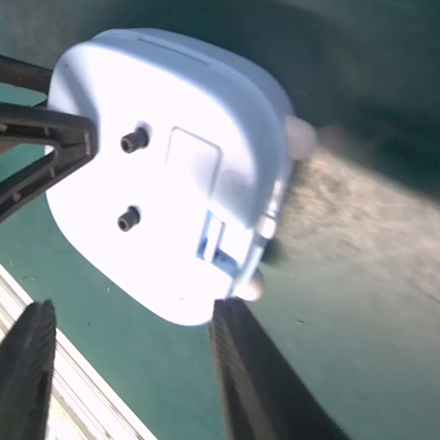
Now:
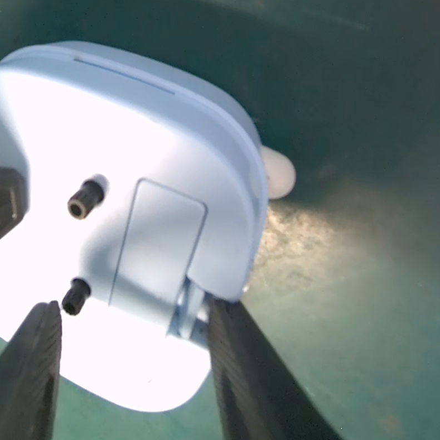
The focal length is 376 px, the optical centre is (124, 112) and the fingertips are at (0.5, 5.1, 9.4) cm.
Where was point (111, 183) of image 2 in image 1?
[154, 129]
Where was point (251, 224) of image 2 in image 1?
[259, 169]
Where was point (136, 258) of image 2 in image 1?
[172, 191]
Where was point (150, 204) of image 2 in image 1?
[181, 147]
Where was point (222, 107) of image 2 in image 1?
[250, 78]
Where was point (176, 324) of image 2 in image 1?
[201, 250]
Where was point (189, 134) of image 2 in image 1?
[209, 93]
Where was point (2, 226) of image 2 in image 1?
[80, 159]
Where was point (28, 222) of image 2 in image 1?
[99, 160]
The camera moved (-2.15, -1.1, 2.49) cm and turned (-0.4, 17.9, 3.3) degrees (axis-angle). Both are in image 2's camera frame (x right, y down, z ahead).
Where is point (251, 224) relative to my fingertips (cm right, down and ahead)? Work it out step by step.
Match in image 1: (259, 169)
Lens distortion: small
With the camera's turn undone = (259, 169) rotated by (0.4, -17.9, -3.3) degrees = (139, 159)
Disparity in x = 139 - 251 = -112 px
Pixels from centre = 139 - 124 = 15 px
Depth = (focal length * move right - pixels from centre * move ahead) / disparity = (376 * (-2.15) - 15 * 2.49) / (-112) = (-808.4 - 37.35) / (-112) = -845.75 / (-112) = 7.6 cm
Right of the camera ≈ 2.6 cm
Down from the camera ≈ 2.1 cm
Offset = (right, down, depth) - fingertips = (2.6, 2.1, 7.6) - (0.5, 5.1, 9.4) = (2.1, -3.0, -1.8) cm
Would the fingertips close on that exact spot? no
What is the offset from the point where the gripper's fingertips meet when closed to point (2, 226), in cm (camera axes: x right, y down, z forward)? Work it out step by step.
Match in image 1: (80, 159)
Lens distortion: small
With the camera's turn undone = (80, 159) rotated by (0.4, -17.9, -3.3) degrees = (-45, 167)
Disparity in y = 167 - 226 = -59 px
Pixels from centre = 167 - 112 = 55 px
Depth = (focal length * move down - pixels from centre * move ahead) / disparity = (376 * (-1.1) - 55 * 2.49) / (-59) = (-413.6 - 136.95) / (-59) = -550.55 / (-59) = 9.3 cm
Right of the camera ≈ -3.0 cm
Down from the camera ≈ 2.6 cm
Offset = (right, down, depth) - fingertips = (-3.0, 2.6, 9.3) - (0.5, 5.1, 9.4) = (-3.5, -2.5, -0.1) cm
Would the fingertips close on that exact spot? no
